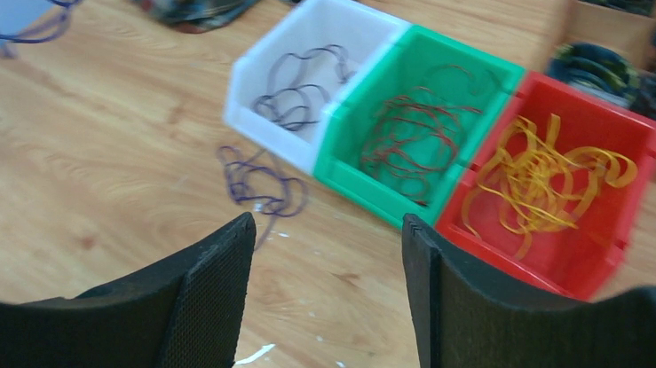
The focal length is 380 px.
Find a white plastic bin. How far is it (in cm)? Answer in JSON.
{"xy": [328, 20], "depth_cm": 44.3}
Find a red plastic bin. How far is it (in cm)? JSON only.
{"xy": [573, 256], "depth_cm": 31.7}
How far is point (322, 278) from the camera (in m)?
0.344
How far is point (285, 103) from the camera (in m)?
0.447
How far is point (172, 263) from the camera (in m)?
0.095
